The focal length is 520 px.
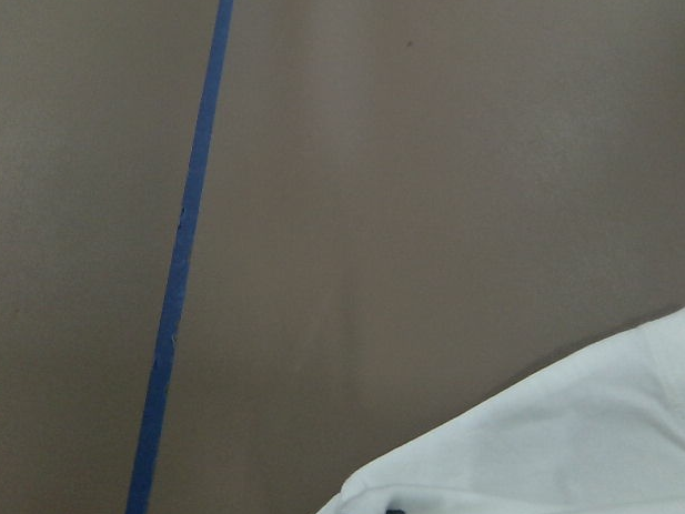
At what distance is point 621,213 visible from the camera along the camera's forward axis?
0.276m

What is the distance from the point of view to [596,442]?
230 mm

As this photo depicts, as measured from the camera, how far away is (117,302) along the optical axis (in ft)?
0.873

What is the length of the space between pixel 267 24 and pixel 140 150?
11.8 cm

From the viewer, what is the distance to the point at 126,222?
0.285 metres

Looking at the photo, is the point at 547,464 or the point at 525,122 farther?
the point at 525,122

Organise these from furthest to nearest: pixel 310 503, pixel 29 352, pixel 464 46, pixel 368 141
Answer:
pixel 464 46, pixel 368 141, pixel 29 352, pixel 310 503

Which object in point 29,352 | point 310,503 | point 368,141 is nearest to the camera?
point 310,503

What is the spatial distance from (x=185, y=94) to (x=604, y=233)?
254mm

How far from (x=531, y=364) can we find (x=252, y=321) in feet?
0.448

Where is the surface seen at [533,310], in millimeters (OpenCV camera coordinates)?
(95, 26, 256)

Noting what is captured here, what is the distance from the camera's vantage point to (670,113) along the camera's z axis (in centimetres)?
30.1

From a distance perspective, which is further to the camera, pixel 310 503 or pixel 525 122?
pixel 525 122

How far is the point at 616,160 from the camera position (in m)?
0.289

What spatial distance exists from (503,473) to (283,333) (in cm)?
11.9

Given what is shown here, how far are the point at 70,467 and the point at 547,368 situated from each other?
0.226 m

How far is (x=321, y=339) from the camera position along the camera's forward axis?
253 mm

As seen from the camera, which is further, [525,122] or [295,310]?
[525,122]

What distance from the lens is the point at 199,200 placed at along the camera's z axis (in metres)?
0.288

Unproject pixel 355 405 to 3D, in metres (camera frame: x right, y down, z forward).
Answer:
(0.006, 0.070, 0.241)

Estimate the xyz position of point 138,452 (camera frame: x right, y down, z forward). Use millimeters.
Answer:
(-94, 90, 236)

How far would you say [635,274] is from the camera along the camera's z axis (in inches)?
10.34

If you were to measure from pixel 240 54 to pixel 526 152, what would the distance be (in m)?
0.186
